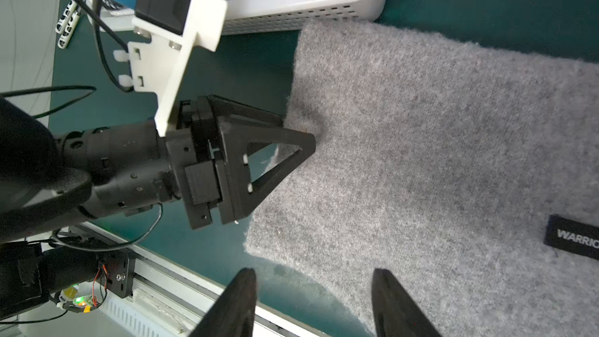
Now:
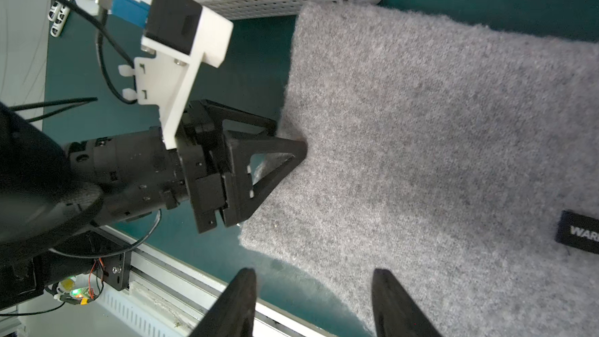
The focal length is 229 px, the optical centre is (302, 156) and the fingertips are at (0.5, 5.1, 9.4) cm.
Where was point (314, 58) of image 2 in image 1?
[315, 72]
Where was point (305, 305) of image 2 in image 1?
[308, 310]
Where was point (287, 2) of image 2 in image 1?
[290, 19]
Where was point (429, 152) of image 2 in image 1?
[425, 160]
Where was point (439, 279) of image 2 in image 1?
[436, 281]
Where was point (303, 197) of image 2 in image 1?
[305, 204]
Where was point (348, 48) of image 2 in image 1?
[347, 62]
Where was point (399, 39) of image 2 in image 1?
[396, 54]
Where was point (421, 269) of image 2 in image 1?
[419, 272]
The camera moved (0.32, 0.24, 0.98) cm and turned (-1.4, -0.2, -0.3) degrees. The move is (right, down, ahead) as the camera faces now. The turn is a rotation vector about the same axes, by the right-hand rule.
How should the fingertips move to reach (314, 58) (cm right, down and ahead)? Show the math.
Match in image 1: (315, 72)
Lens distortion: small
With the camera's turn undone = (315, 72) rotated by (1.4, 0.2, 0.3) degrees = (316, 66)
Shift in y = 66 - 58 = 8 px, too small to triangulate
Estimated depth ≈ 20.4 cm
Right of the camera ≈ 1.0 cm
Down from the camera ≈ -8.1 cm
Offset = (right, down, depth) - fingertips = (1.0, -8.1, 20.4) - (0.5, 5.1, 9.4) = (0.5, -13.2, 11.0) cm
Between the fingers? no
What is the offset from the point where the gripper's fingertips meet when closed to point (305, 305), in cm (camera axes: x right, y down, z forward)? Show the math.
Match in image 1: (308, 310)
Lens distortion: small
With the camera's turn undone = (308, 310) rotated by (1.4, 0.2, 0.3) degrees = (308, 302)
Shift in x = 308 - 305 = 3 px, too small to triangulate
Estimated depth ≈ 24.5 cm
Right of the camera ≈ 0.3 cm
Down from the camera ≈ 14.9 cm
Offset = (right, down, depth) - fingertips = (0.3, 14.9, 24.5) - (0.5, 5.1, 9.4) = (-0.2, 9.8, 15.1) cm
Between the fingers? no
